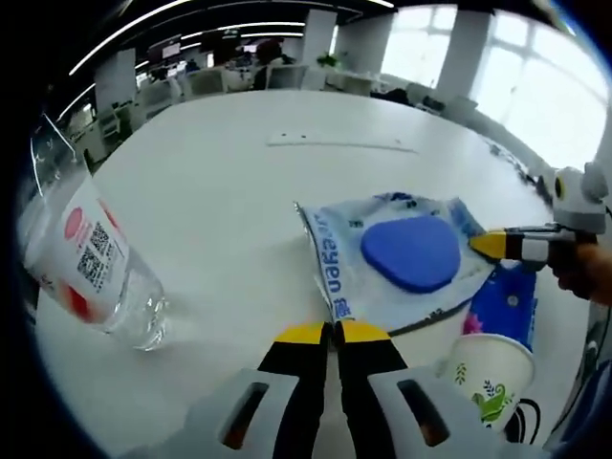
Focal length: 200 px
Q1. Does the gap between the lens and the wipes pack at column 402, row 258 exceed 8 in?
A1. no

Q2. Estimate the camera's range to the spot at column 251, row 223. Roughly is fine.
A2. In camera coordinates, the spot at column 251, row 223 has a depth of 18 cm.

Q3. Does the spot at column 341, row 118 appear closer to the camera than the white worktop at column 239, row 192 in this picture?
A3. no

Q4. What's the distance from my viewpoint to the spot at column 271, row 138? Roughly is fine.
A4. The spot at column 271, row 138 appears at a camera distance of 30 cm.

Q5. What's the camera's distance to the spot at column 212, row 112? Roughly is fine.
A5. The spot at column 212, row 112 sits 42 cm from the camera.

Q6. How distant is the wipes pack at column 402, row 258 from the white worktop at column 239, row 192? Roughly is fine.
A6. The direct distance between the white worktop at column 239, row 192 and the wipes pack at column 402, row 258 works out to 17 cm.

